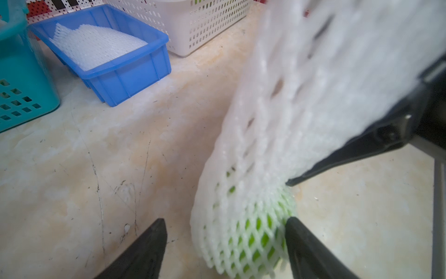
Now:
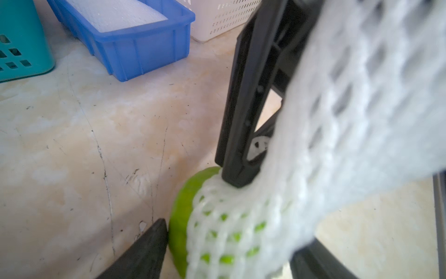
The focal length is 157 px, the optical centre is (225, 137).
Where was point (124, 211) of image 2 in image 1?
[112, 217]
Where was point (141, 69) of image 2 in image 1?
[128, 93]
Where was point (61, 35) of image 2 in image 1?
[67, 76]
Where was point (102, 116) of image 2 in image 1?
[96, 139]
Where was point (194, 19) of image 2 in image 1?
[167, 40]
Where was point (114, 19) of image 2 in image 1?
[99, 56]
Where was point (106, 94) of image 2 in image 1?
[100, 120]
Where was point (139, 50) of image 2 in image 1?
[122, 77]
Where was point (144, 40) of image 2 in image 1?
[124, 68]
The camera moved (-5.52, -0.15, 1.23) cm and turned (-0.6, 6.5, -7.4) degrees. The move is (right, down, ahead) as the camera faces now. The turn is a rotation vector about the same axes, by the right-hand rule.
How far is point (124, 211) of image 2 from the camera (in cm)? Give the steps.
Same point in image 1: (112, 217)
Lens distortion: small, but non-square pixels can throw off triangulation
Depth: about 13.4 cm
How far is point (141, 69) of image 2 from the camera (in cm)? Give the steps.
Same point in image 1: (128, 93)
Lens distortion: small
Corrected for the turn = (128, 93) rotated by (0.6, -6.5, 7.4) degrees = (108, 73)
Shift in x = 108 - 141 = -33 px
Pixels from centre = 108 - 225 = -117 px
Depth = (focal length * move right - pixels from centre * move ahead) / shift = (157 * (-5.52) - (-117) * 1.23) / (-33) = (-866.64 - (-143.91)) / (-33) = -722.73 / (-33) = 21.9 cm
